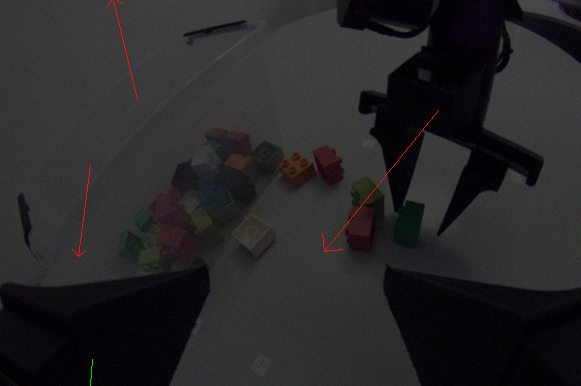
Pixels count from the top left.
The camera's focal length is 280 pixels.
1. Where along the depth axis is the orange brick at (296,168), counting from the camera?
317 millimeters
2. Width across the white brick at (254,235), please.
39 millimeters
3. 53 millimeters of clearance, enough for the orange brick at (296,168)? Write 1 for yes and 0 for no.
1
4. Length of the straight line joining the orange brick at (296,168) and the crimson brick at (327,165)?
39 millimeters
